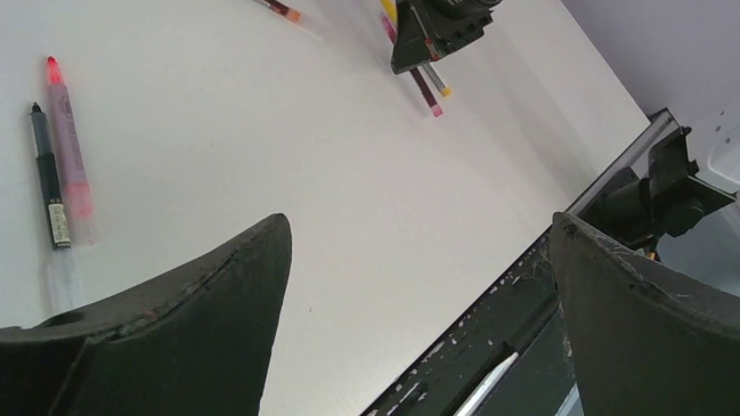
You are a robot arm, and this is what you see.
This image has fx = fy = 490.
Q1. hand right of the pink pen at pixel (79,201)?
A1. Yes

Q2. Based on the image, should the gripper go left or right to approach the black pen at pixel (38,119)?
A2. Left

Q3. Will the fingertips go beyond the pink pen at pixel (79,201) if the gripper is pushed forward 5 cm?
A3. No

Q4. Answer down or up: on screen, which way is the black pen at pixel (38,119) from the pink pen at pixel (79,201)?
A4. Up

